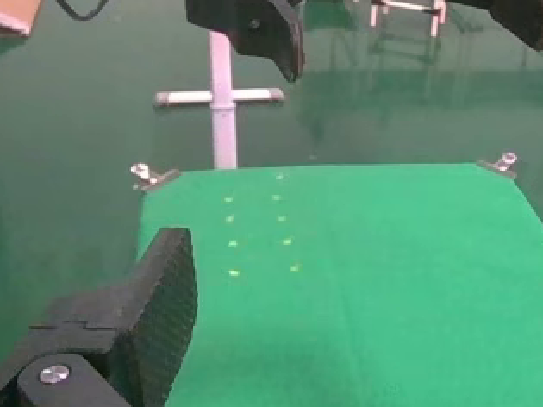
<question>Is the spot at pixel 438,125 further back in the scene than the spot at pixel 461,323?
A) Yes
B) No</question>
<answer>A</answer>
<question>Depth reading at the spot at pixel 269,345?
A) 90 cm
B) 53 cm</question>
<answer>A</answer>
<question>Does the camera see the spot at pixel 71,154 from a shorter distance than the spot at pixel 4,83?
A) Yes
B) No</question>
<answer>A</answer>
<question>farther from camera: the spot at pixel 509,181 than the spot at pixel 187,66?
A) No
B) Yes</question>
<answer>A</answer>
